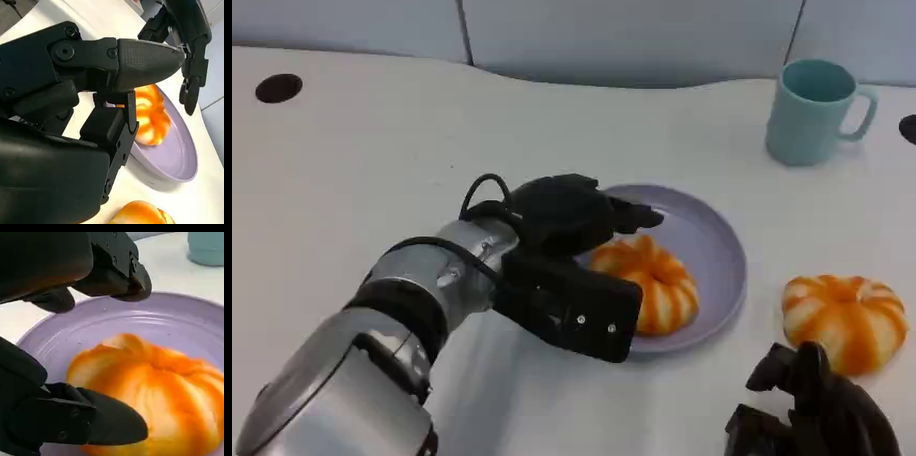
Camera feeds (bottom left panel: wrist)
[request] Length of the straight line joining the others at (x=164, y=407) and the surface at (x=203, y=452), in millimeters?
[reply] 30 millimeters.
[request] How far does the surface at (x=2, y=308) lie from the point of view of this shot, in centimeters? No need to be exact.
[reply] 31 centimeters.
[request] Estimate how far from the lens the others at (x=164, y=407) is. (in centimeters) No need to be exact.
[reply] 14 centimeters.
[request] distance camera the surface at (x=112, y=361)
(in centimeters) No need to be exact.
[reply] 17 centimeters.
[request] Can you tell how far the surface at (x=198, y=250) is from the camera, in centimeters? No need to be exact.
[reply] 34 centimeters.
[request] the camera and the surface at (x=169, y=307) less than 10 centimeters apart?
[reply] No.
